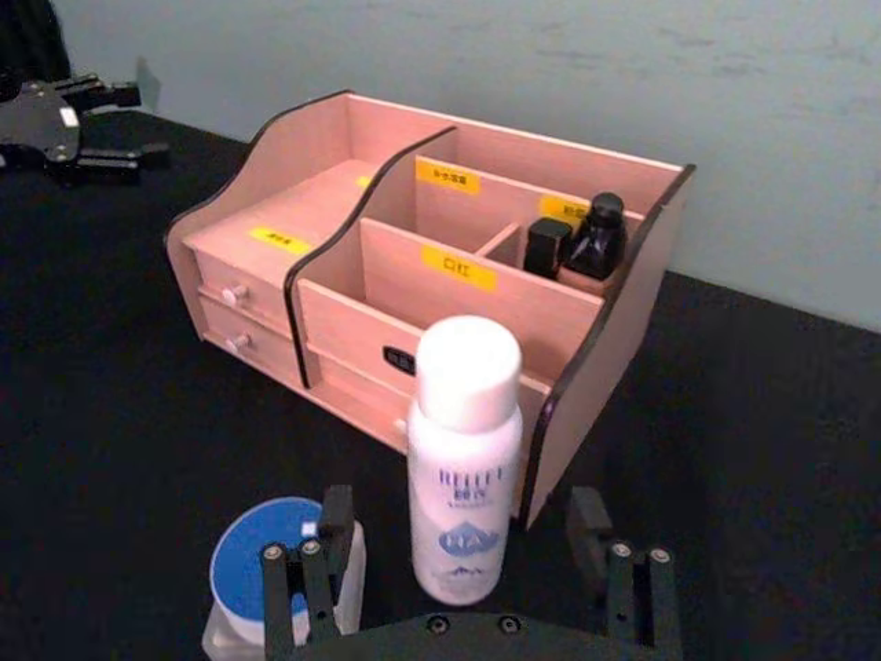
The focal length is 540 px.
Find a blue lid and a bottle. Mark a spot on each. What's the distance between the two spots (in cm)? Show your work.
Blue lid: at (282, 519), depth ≈ 23.2 cm
Bottle: at (465, 420), depth ≈ 18.0 cm
Offset across the image ≈ 9.2 cm
Depth offset = 23.2 - 18.0 = 5.2 cm
Total distance = √(offset across the image² + depth offset²) = √(9.2² + 5.2²) = 10.6 cm
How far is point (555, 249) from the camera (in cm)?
28.8
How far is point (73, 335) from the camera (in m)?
0.412
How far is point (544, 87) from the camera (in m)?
0.467
